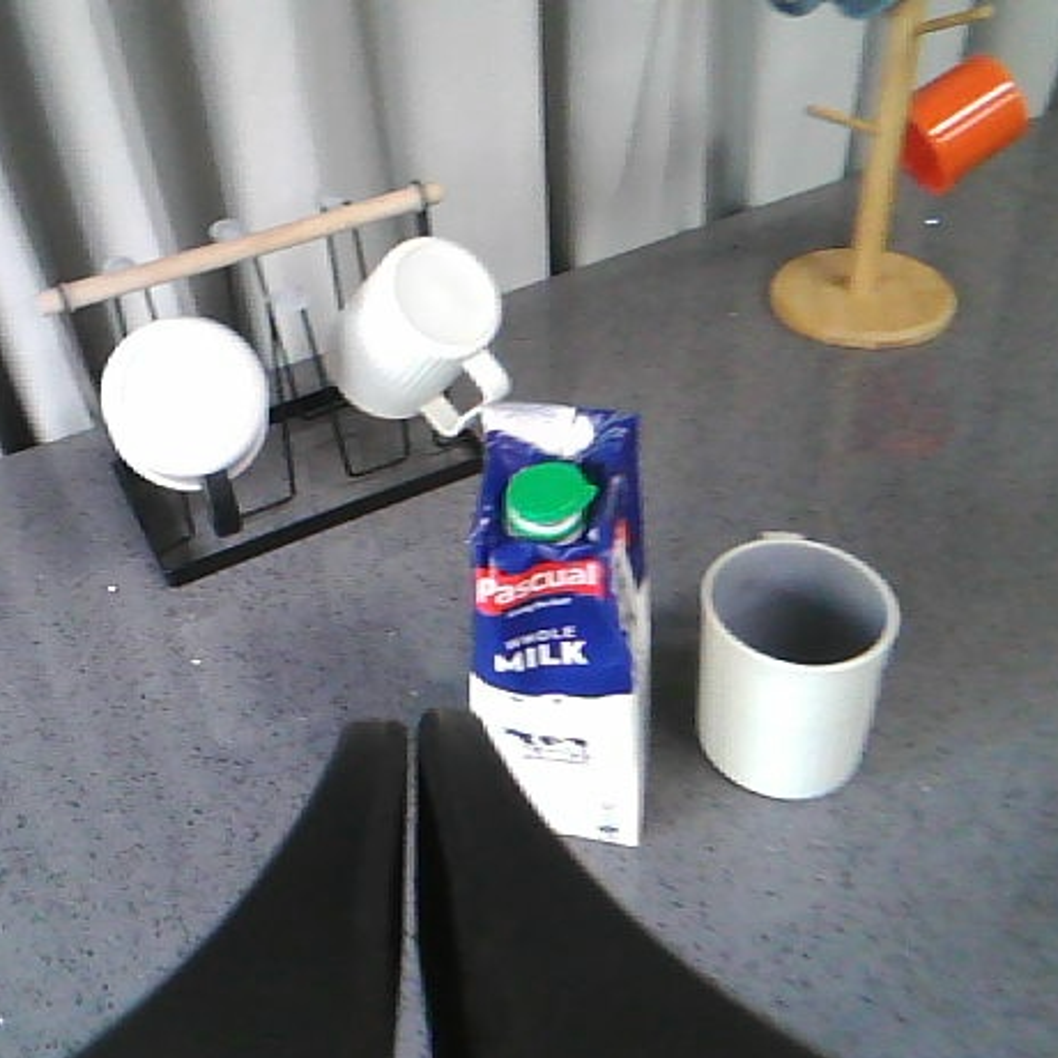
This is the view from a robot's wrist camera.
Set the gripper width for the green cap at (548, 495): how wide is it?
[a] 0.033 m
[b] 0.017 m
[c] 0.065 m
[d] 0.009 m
[a]
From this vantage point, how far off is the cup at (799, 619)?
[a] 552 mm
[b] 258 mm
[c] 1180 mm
[a]
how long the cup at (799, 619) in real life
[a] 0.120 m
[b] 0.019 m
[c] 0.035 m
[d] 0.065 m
[a]
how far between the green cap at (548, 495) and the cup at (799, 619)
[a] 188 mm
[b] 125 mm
[a]
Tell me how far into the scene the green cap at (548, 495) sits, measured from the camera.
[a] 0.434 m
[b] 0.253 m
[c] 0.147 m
[a]
